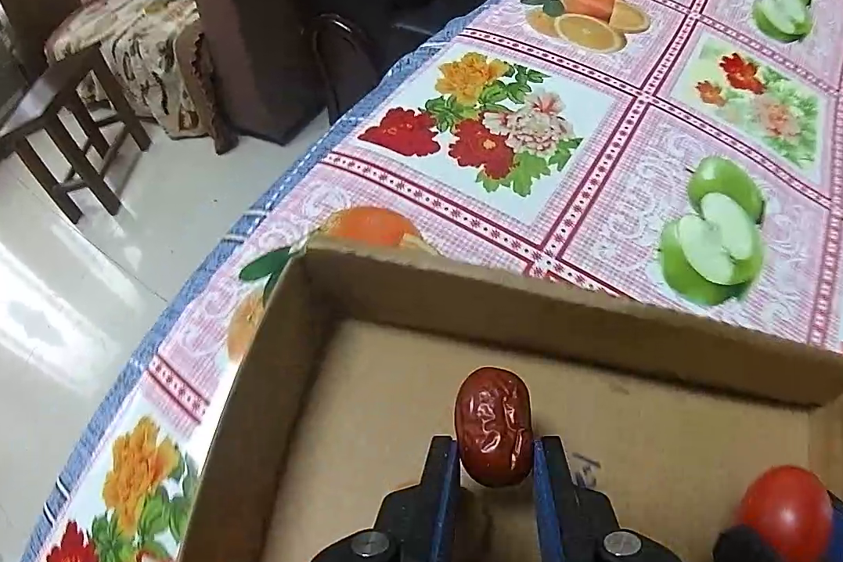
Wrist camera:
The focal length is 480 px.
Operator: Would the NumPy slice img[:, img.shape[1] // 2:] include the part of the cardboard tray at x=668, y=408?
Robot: yes
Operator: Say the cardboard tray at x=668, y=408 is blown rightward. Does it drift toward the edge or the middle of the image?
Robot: the edge
